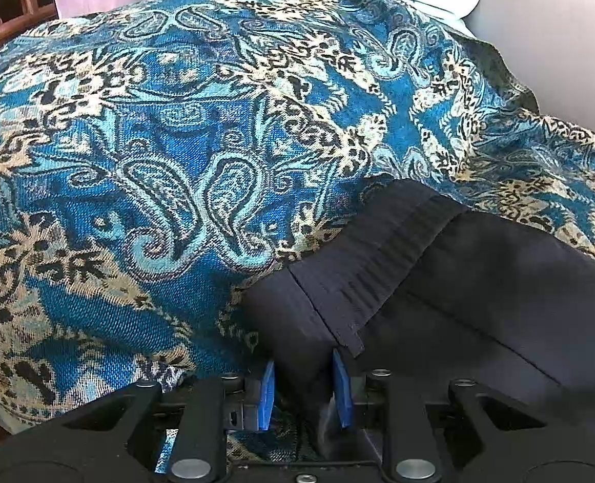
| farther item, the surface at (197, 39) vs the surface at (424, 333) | the surface at (197, 39) |
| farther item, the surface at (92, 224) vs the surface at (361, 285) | the surface at (361, 285) |
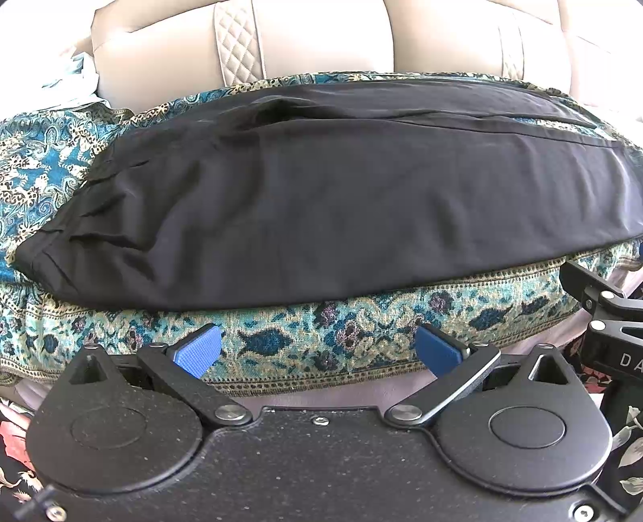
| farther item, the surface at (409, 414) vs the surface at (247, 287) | the surface at (247, 287) |
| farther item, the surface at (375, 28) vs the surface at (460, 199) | the surface at (375, 28) |
